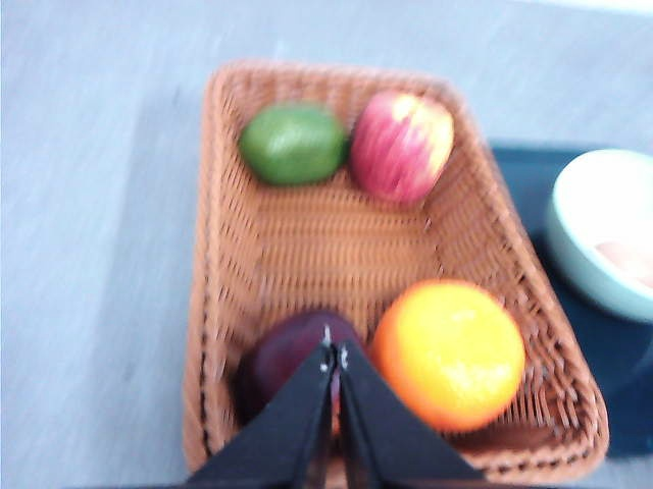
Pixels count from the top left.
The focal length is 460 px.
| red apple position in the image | (402, 146) |
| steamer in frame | no |
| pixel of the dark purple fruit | (280, 358) |
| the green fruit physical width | 3.1 inches |
